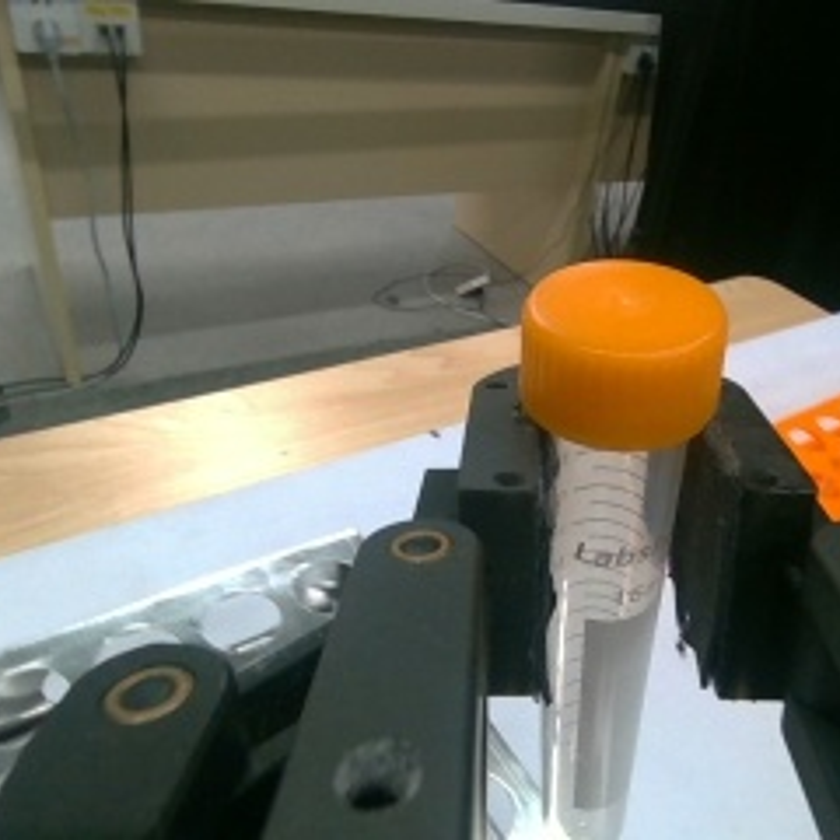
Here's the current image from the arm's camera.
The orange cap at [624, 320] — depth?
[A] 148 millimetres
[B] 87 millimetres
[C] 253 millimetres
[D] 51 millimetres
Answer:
B
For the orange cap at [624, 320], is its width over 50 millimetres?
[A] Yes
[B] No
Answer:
B
